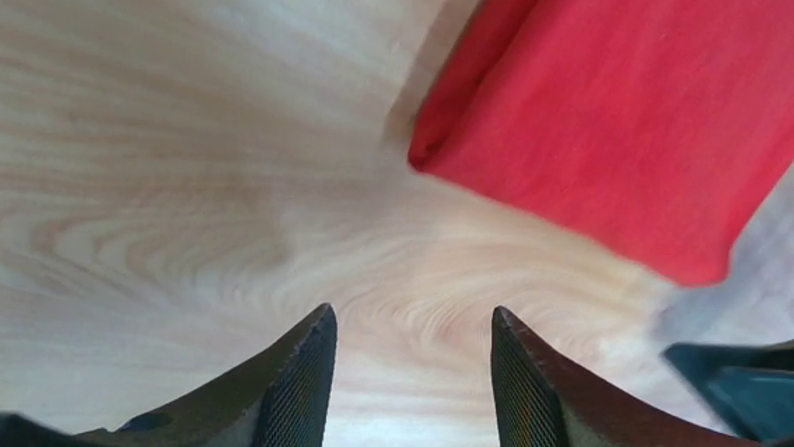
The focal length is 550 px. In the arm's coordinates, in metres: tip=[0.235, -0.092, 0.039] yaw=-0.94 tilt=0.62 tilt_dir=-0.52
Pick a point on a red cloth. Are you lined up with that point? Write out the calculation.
Red cloth: at (653, 56)
Going straight down, the gripper lands at: (355, 259)
Error right in the picture: about 0.098 m
Error up in the picture: about 0.052 m
Picture right, in the arm's axes = (cos(yaw), sin(yaw)) = (cos(-0.94), sin(-0.94)) = (0.590, -0.808)
Picture up, in the arm's axes = (-sin(yaw), cos(yaw)) = (0.808, 0.590)
Move = error right * picture right + error up * picture up = 0.098 * (0.590, -0.808) + 0.052 * (0.808, 0.590) = (0.100, -0.049) m
Goal = tip + move = (0.235, -0.092) + (0.100, -0.049) = (0.335, -0.141) m
Distance to move = sqrt(0.100^2 + (-0.049)^2) = 0.111 m
Lined up (within 0.02 m)? 0.111 >= 0.02, so no
